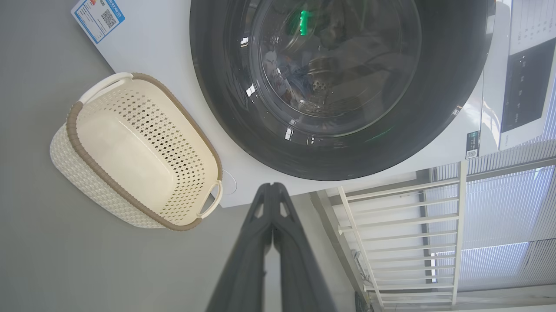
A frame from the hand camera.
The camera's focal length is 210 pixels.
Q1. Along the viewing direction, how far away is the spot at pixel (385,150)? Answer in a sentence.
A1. The distance from the camera to the spot at pixel (385,150) is 41.2 centimetres.

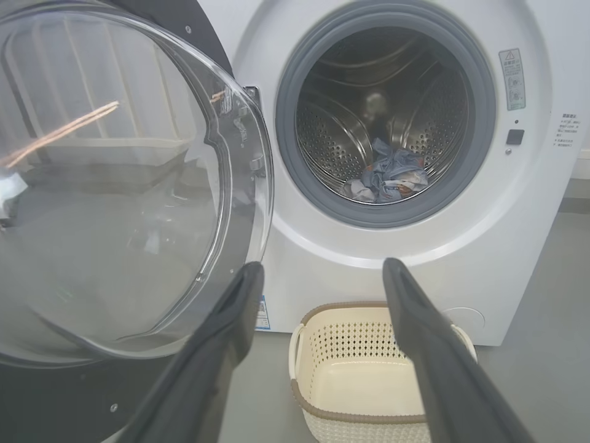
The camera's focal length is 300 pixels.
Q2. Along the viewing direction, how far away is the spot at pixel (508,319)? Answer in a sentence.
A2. The distance from the camera to the spot at pixel (508,319) is 54.2 centimetres.

